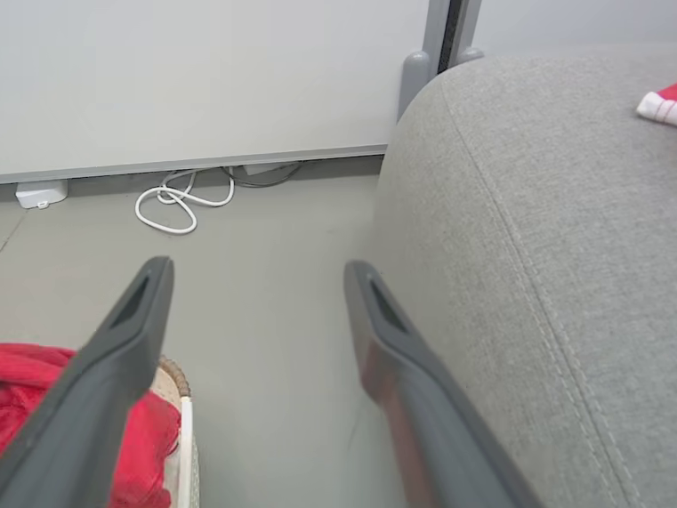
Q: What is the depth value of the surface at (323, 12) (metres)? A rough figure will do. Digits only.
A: 0.62
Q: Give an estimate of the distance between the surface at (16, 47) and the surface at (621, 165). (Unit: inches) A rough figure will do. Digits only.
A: 30
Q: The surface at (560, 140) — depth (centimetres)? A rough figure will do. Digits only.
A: 30
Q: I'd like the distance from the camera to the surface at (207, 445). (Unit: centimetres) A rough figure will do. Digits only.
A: 49
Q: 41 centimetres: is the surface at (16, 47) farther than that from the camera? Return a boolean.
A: true
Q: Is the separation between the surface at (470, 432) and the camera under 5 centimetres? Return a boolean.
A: false
